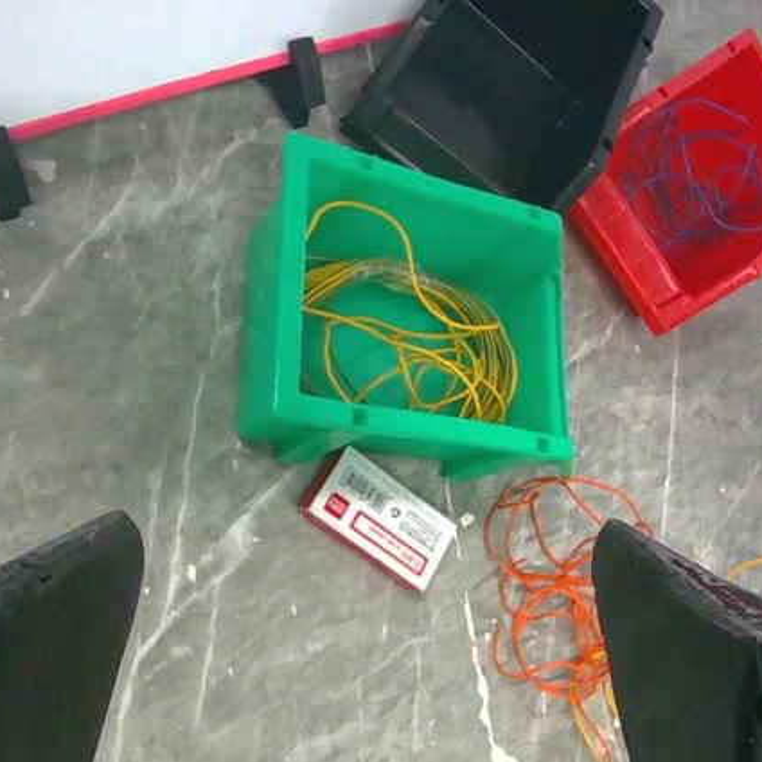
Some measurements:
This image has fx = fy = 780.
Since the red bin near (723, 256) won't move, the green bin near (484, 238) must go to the right in the image to meet it.
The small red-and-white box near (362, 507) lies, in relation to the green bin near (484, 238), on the left side of it in the image.
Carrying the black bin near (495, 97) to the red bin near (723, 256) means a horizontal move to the right in the frame.
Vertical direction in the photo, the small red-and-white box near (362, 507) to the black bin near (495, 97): up.
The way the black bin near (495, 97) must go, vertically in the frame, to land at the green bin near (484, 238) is down.
